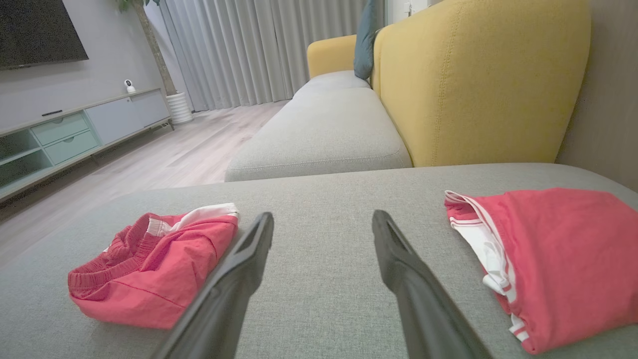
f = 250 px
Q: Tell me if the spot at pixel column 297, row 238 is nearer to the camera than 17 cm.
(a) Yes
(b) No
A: b
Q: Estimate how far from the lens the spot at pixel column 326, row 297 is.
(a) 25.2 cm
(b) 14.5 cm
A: a
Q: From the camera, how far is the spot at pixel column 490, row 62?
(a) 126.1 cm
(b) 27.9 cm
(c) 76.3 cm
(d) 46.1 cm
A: d
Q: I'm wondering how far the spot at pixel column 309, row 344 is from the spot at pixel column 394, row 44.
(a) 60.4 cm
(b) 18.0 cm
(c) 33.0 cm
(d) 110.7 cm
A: d
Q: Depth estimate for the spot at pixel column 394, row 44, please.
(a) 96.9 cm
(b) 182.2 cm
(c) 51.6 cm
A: a
